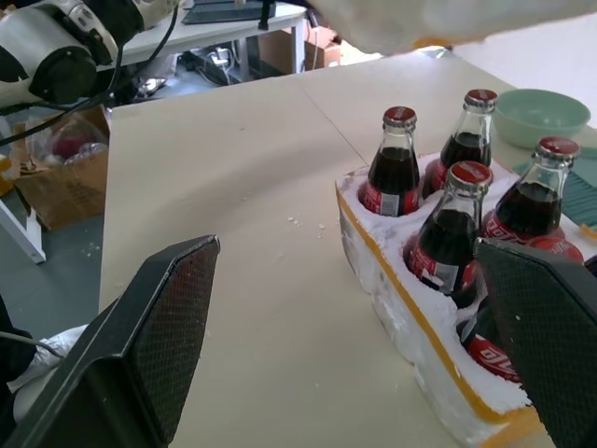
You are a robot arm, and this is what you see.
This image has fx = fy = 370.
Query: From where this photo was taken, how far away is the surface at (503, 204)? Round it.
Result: 12 inches
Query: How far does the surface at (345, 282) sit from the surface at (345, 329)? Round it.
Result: 2 inches
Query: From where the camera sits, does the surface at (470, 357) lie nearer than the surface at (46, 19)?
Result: yes
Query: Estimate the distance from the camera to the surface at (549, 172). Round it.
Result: 11 inches
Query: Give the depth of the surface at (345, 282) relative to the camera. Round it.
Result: 16 inches
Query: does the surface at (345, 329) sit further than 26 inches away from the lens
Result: no
